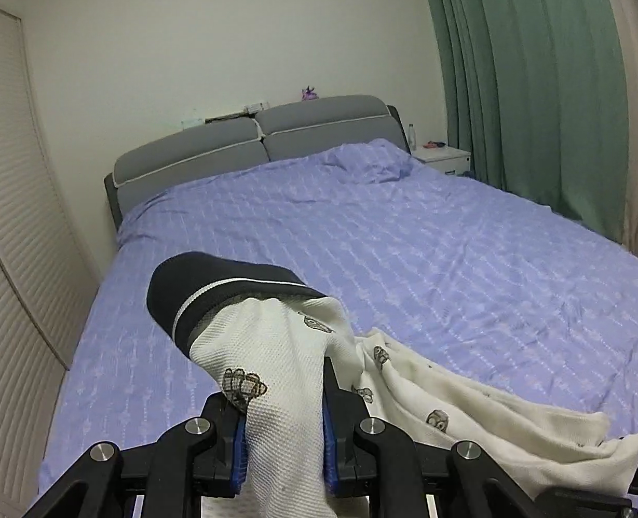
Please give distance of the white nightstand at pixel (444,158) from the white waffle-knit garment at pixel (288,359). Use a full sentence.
The distance from the white nightstand at pixel (444,158) to the white waffle-knit garment at pixel (288,359) is 2.43 m.
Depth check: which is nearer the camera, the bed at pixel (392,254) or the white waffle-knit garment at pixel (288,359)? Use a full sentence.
For the bed at pixel (392,254) versus the white waffle-knit garment at pixel (288,359), closer to the camera is the white waffle-knit garment.
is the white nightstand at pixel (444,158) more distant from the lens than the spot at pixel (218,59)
yes
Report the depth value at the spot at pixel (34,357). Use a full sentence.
The spot at pixel (34,357) is at a depth of 0.96 m.
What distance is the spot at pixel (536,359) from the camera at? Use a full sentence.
The spot at pixel (536,359) lies at roughly 0.49 m from the camera.
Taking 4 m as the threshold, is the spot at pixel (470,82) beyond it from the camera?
no
